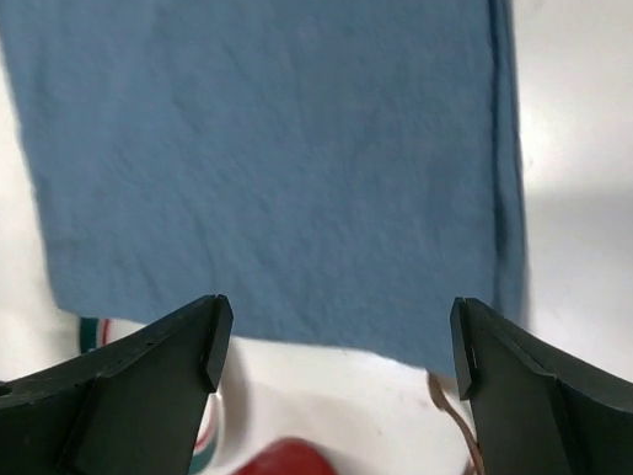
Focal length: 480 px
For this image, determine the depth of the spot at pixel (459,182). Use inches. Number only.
10.0
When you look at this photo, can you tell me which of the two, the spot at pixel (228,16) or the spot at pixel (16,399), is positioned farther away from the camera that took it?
spot at pixel (228,16)
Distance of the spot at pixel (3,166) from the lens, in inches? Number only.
21.8
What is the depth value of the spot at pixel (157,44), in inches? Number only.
14.3
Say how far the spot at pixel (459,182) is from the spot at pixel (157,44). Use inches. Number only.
9.8
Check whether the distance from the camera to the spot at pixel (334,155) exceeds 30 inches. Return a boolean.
false
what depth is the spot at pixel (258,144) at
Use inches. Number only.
12.9
